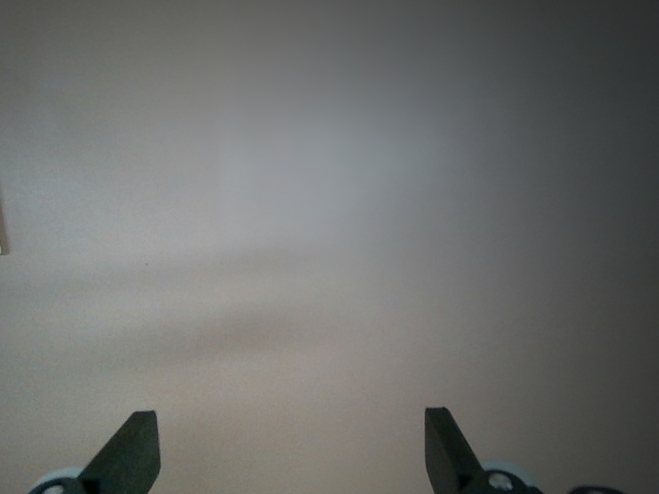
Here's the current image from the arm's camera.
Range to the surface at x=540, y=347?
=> 63.4 centimetres.
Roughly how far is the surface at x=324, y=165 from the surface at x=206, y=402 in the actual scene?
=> 36.1 centimetres.
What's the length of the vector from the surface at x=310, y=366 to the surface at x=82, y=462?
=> 34.9 centimetres.
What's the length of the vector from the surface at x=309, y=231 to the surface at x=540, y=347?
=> 36.1 centimetres.
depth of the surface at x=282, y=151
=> 58.6 centimetres.
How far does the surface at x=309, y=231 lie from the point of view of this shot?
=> 60.0 centimetres.
